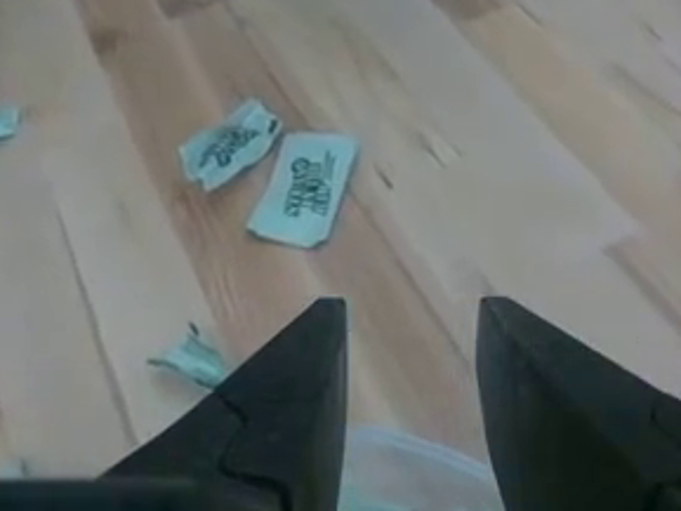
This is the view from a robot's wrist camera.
Q: How far do you reckon point (x=55, y=206) is from point (x=203, y=220)?
a) 4.2 centimeters
b) 12.2 centimeters
c) 20.8 centimeters
d) 7.1 centimeters
A: d) 7.1 centimeters
Q: Let me know the depth of point (x=55, y=206).
a) 56.6 centimeters
b) 35.1 centimeters
A: b) 35.1 centimeters
Q: What's the distance from my viewpoint to point (x=571, y=220)?
a) 32.9 centimeters
b) 18.4 centimeters
A: a) 32.9 centimeters
Q: Could you estimate how far point (x=133, y=260) is from the camera?
a) 33.2 centimeters
b) 72.3 centimeters
A: a) 33.2 centimeters
Q: Guess how far point (x=531, y=130) is from the lens.
a) 7.5 centimeters
b) 78.1 centimeters
c) 35.8 centimeters
d) 16.4 centimeters
A: c) 35.8 centimeters
